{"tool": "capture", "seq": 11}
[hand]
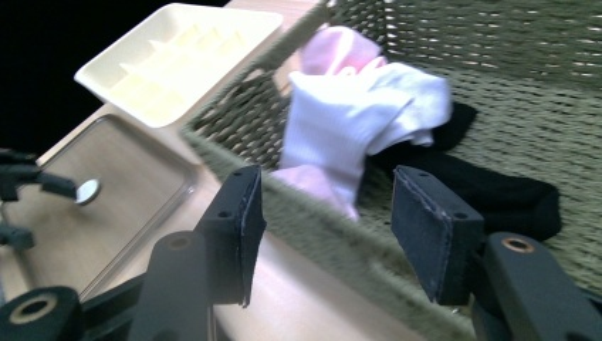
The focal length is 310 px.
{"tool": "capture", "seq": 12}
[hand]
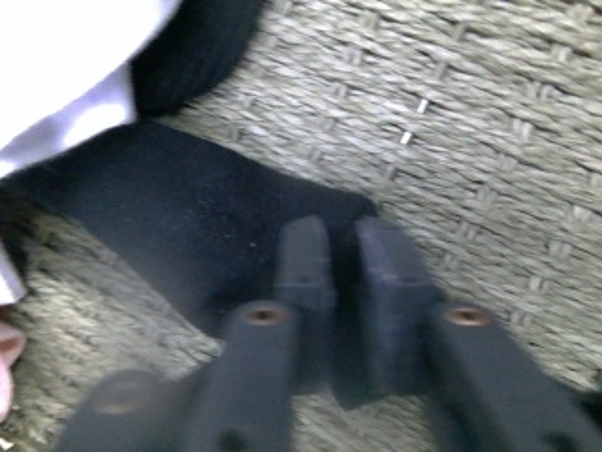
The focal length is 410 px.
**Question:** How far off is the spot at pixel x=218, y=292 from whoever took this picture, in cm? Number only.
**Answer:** 11.3

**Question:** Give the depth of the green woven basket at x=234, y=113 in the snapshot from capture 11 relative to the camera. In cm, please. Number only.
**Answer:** 23.9

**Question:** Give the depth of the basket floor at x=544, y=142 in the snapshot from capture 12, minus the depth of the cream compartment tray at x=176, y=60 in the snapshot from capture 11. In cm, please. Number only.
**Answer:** -34.6

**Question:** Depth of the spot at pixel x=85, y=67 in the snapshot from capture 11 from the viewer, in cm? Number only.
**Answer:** 46.6

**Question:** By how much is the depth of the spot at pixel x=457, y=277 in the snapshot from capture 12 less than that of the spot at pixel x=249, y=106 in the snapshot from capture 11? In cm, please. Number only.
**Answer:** 12.9

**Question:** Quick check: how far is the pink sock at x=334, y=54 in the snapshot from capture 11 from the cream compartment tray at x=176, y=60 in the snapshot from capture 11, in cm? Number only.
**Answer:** 29.0

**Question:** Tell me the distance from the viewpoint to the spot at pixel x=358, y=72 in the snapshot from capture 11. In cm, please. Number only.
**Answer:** 26.3

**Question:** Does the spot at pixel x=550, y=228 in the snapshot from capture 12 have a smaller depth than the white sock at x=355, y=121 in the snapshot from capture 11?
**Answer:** Yes.

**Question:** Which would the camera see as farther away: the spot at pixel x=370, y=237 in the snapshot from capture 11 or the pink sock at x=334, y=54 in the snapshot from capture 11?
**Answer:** pink sock at x=334, y=54 in the snapshot from capture 11

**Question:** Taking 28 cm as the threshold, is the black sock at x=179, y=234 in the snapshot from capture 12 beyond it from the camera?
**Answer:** No.

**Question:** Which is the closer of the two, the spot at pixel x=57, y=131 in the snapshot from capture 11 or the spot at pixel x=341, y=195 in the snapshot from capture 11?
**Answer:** spot at pixel x=341, y=195 in the snapshot from capture 11

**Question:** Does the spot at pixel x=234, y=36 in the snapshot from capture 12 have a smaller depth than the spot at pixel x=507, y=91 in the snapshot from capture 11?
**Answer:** Yes.

